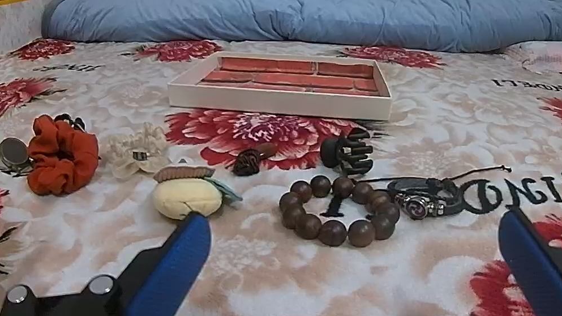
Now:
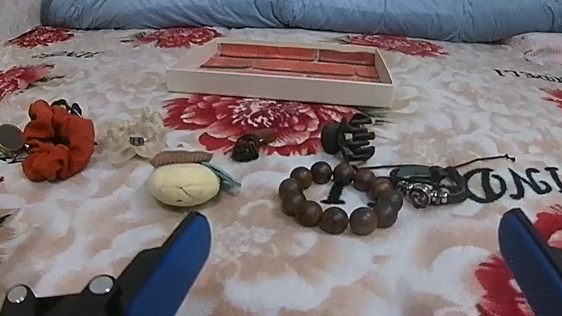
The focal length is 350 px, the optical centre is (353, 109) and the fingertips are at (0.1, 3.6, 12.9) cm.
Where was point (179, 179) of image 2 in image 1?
[182, 194]
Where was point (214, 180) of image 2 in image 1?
[217, 194]
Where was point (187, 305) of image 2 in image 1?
[192, 315]
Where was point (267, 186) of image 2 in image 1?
[268, 200]
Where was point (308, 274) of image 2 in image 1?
[308, 285]
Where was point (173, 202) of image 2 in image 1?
[177, 217]
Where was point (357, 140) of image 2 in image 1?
[356, 154]
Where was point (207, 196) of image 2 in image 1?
[210, 210]
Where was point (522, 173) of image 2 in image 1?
[518, 183]
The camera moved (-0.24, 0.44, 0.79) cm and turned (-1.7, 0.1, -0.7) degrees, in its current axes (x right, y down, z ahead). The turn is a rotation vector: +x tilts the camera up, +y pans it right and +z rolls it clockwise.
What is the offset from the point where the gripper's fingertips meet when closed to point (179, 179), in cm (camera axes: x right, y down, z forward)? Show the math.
Match in image 1: (182, 194)
Lens distortion: too large to triangulate
Estimated depth ~ 22.1 cm
Right of the camera ~ -12.3 cm
Down from the camera ~ 5.0 cm
From the fingertips = (right, down, depth) - fingertips = (-12.3, 5.0, 22.1) - (0.1, 3.6, 12.9) = (-12.4, 1.4, 9.2) cm
Between the fingers? no
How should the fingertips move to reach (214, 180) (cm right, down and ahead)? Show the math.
Match in image 1: (217, 194)
Lens distortion: too large to triangulate
Estimated depth ~ 23.9 cm
Right of the camera ~ -10.2 cm
Down from the camera ~ 5.2 cm
From the fingertips = (right, down, depth) - fingertips = (-10.2, 5.2, 23.9) - (0.1, 3.6, 12.9) = (-10.3, 1.6, 11.0) cm
Between the fingers? no
